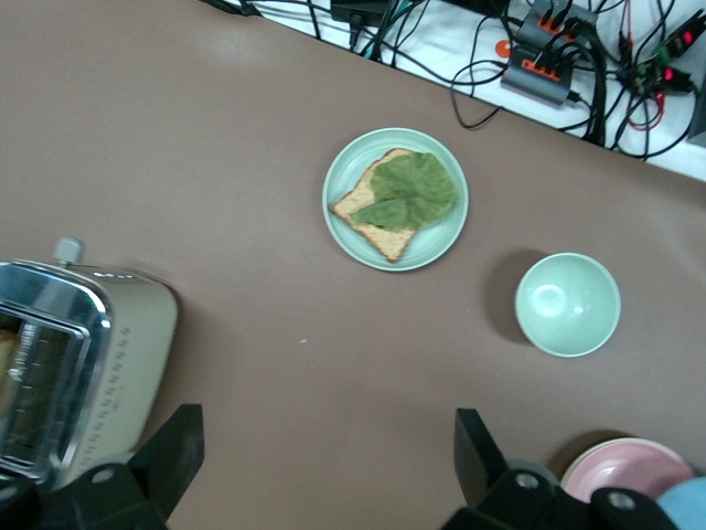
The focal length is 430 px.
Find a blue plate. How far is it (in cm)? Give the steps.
Pixel: (435, 237)
Edge pixels: (344, 148), (446, 250)
Span in the image = sqrt((446 - 344)^2 + (250 - 148)^2) = 144 px
Physical span: about 20.3 cm
Depth = focal length * physical span / span in the image = 430 * 20.3 / 144 = 60.6 cm
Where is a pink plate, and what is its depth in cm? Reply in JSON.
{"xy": [638, 464], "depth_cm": 57.6}
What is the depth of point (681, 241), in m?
0.613
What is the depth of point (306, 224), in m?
0.615
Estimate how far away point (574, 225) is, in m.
0.615
